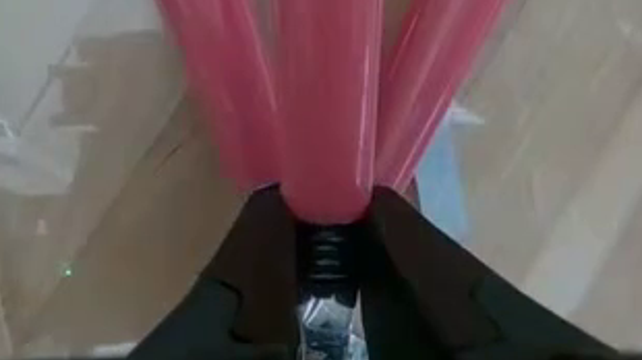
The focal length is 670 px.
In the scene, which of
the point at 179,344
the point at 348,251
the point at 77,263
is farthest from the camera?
the point at 77,263

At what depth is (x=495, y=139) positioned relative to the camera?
14.1cm

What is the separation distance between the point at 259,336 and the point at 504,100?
93mm

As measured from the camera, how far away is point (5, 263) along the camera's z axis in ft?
0.38

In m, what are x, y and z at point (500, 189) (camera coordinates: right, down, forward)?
(0.036, 0.002, 0.142)

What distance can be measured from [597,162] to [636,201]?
0.01 meters

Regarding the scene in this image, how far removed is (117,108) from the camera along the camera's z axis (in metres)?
0.12

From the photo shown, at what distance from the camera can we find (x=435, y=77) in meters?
0.13

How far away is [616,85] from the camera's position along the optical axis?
0.483ft

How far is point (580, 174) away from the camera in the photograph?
14.7cm

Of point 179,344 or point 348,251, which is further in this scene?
point 348,251

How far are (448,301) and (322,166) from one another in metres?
0.04

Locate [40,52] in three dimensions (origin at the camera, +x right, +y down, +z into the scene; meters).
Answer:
(-0.050, -0.023, 0.113)

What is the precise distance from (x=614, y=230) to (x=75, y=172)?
0.366ft

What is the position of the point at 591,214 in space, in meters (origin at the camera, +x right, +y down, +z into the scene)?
(0.056, 0.007, 0.149)

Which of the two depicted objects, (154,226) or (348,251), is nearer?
(348,251)

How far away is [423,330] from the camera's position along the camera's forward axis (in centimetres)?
6.8

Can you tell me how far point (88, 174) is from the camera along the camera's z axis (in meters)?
0.12

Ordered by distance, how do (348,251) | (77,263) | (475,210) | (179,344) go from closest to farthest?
(179,344)
(348,251)
(77,263)
(475,210)

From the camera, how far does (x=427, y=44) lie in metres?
0.13

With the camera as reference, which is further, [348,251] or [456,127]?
[456,127]

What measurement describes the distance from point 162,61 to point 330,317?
5.4 centimetres

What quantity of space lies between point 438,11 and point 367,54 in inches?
0.89
